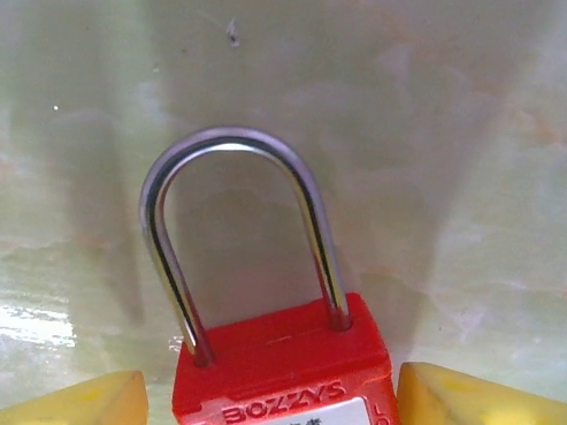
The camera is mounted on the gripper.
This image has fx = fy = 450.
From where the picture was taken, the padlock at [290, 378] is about 7.7 centimeters away.
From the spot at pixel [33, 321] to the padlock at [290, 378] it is 5.4 centimeters.
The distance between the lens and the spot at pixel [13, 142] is 7.5 centimeters.
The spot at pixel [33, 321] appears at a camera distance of 8.9 centimeters.
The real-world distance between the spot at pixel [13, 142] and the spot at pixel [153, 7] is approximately 3.4 centimeters.
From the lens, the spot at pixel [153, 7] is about 7.0 centimeters away.
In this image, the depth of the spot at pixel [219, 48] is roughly 7.3 centimeters.
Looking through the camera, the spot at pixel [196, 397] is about 7.8 centimeters away.
